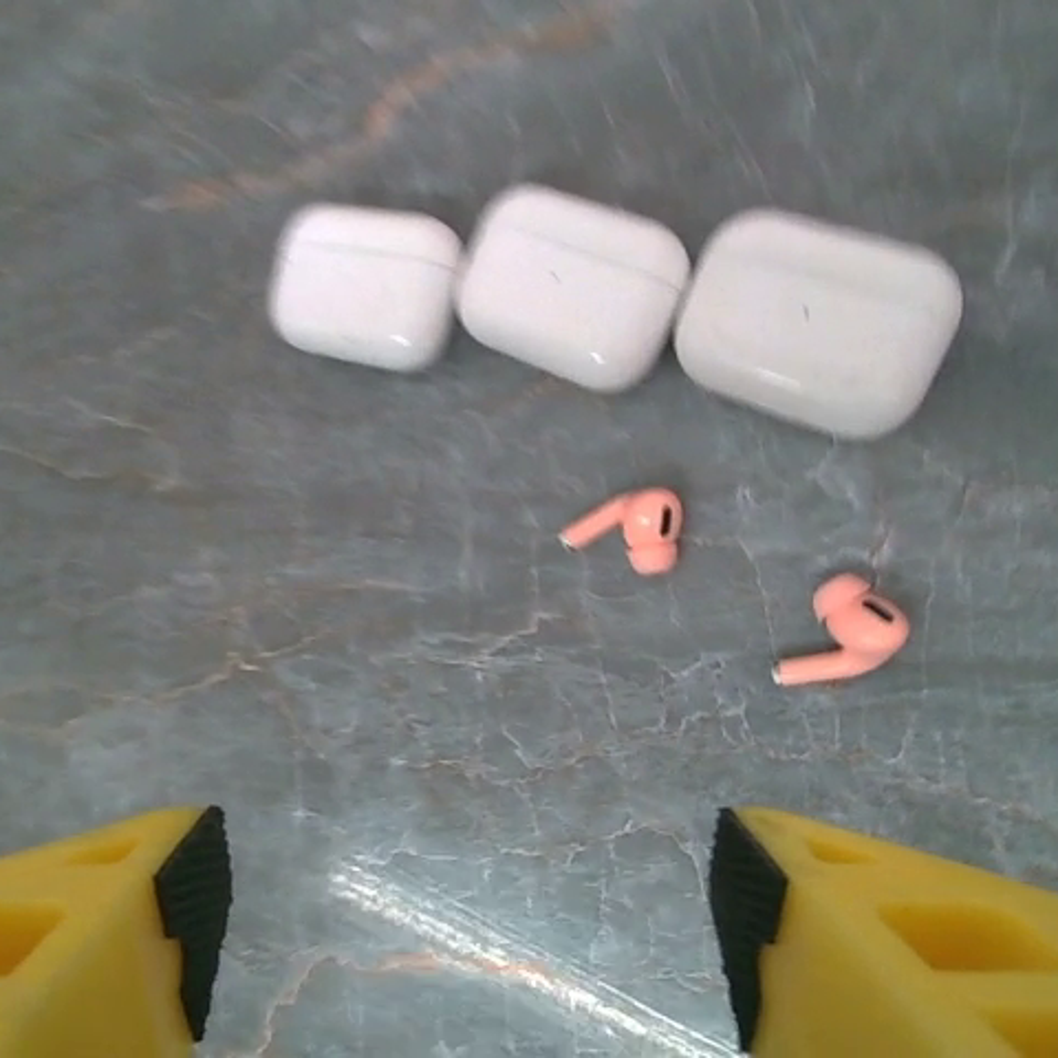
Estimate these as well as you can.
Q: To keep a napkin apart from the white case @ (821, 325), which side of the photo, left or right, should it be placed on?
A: Left
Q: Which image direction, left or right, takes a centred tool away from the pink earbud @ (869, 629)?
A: Left
